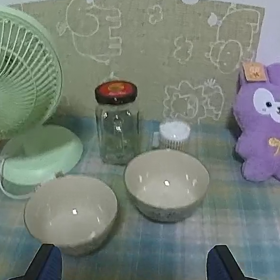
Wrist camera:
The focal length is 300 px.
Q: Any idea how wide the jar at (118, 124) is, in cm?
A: 7.3 centimeters
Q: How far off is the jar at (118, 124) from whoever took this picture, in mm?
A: 485 millimeters
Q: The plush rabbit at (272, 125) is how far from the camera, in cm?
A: 47.7 centimeters
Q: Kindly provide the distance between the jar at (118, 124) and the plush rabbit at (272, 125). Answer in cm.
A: 26.6 centimeters
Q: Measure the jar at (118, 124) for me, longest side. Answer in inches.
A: 6.0 inches
